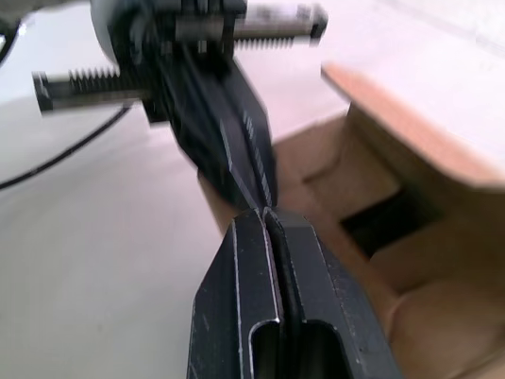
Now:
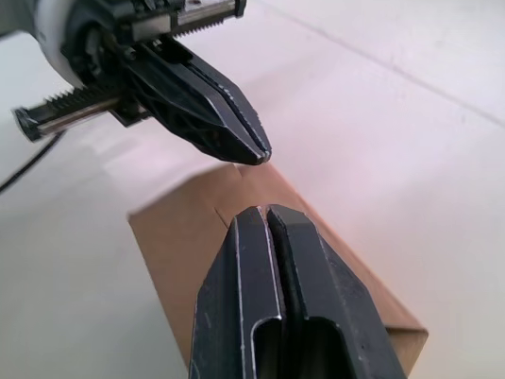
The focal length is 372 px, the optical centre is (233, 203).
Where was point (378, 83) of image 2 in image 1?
[459, 55]
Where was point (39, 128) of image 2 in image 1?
moved
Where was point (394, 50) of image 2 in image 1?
[477, 20]
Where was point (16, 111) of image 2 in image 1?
moved
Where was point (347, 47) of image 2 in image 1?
[421, 18]
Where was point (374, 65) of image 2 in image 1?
[453, 36]
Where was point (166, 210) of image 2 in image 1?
hidden
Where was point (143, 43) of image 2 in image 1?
moved
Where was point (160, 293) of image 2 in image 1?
hidden
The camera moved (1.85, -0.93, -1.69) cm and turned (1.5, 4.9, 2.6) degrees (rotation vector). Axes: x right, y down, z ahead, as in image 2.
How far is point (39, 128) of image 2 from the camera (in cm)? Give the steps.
In image 1: it moved, so can't triangulate
Estimated depth ≈ 14.5 cm
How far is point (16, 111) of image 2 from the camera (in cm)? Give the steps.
In image 1: it moved, so can't triangulate
Estimated depth ≈ 14.7 cm
